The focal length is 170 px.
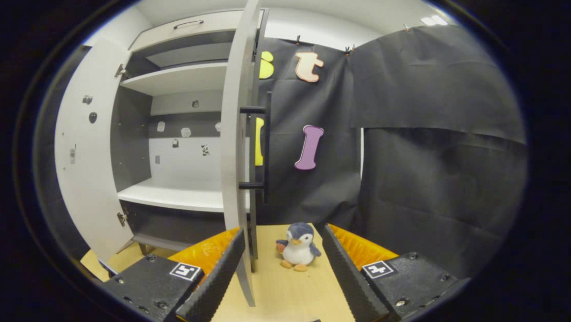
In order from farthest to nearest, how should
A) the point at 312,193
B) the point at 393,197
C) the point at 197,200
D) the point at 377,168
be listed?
the point at 312,193 → the point at 377,168 → the point at 393,197 → the point at 197,200

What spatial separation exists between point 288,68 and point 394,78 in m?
0.641

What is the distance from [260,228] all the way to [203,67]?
914 mm

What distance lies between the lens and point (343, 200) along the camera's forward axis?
1.027 m

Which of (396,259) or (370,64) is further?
(370,64)

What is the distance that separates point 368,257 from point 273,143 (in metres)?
0.868

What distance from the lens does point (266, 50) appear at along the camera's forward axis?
856 millimetres

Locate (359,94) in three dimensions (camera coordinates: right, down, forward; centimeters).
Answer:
(45.8, -46.6, 87.1)

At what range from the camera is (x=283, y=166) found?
95.1cm

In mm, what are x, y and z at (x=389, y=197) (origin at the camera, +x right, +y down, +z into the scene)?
(552, 216, 731)

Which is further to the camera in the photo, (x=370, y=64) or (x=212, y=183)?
(x=370, y=64)

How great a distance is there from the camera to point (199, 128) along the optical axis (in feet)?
1.918

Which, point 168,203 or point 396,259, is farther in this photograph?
point 168,203

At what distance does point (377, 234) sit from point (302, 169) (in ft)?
2.147

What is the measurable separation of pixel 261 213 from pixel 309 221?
1.058 feet

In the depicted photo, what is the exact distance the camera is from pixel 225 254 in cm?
9.6

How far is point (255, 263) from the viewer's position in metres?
0.588

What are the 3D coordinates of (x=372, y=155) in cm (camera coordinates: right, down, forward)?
(50.1, -3.9, 85.9)

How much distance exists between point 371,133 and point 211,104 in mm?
835

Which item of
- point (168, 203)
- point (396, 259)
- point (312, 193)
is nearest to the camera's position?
point (396, 259)

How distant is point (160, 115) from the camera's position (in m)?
0.537

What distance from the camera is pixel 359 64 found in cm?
82.6

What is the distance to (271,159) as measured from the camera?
931 millimetres
